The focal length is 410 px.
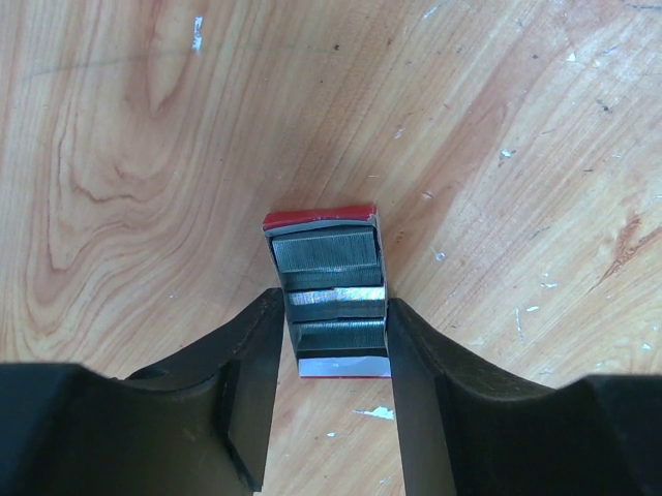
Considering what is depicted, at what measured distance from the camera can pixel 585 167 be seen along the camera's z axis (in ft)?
0.399

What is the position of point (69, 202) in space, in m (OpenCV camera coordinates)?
(-0.098, -0.018, 0.147)

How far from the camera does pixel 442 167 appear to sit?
12.7 centimetres

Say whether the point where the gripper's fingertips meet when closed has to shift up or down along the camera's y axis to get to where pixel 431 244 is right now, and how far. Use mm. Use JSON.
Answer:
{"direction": "up", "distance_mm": 21}

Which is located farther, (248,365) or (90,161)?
(90,161)

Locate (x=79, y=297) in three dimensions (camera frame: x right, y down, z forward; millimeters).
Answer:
(-108, 19, 167)

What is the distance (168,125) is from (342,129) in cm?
5.7

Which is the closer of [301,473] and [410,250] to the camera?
[410,250]

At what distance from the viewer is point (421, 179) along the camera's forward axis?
5.08 inches

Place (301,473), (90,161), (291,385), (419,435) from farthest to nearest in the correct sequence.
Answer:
(301,473), (291,385), (90,161), (419,435)

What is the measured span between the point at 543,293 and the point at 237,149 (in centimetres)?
11.7

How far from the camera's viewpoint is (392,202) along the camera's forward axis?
0.134 meters

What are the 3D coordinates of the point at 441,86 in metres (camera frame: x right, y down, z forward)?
(0.030, -0.048, 0.116)

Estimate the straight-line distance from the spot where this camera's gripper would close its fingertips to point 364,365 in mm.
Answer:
27

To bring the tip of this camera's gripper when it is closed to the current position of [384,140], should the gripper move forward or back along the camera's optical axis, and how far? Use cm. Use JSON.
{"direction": "back", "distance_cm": 2.4}

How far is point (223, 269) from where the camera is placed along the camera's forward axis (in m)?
0.153

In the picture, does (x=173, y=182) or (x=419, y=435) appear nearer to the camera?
(x=419, y=435)

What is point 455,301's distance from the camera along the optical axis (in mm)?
148

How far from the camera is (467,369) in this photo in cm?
8.1

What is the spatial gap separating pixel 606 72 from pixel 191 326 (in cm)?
16.7

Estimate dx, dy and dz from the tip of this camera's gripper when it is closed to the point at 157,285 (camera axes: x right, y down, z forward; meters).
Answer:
(-0.071, -0.005, 0.011)

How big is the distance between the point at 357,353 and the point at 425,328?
49mm

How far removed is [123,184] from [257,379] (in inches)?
3.57

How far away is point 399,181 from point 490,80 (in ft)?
0.127

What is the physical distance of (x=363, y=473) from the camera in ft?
0.652

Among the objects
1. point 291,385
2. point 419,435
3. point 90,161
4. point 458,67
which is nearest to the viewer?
point 419,435

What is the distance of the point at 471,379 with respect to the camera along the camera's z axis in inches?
2.89
